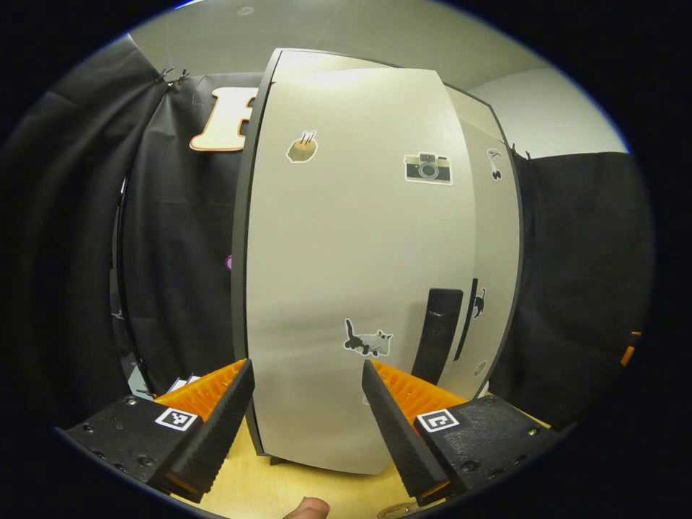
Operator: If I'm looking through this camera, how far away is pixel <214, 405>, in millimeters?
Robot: 73 mm
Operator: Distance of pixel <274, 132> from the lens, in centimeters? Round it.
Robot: 24 cm
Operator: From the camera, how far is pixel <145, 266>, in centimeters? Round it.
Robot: 44 cm
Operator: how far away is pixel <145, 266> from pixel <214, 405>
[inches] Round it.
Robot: 24 in
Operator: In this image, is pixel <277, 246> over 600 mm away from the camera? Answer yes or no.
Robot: No
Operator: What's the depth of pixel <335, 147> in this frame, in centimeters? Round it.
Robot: 23 cm
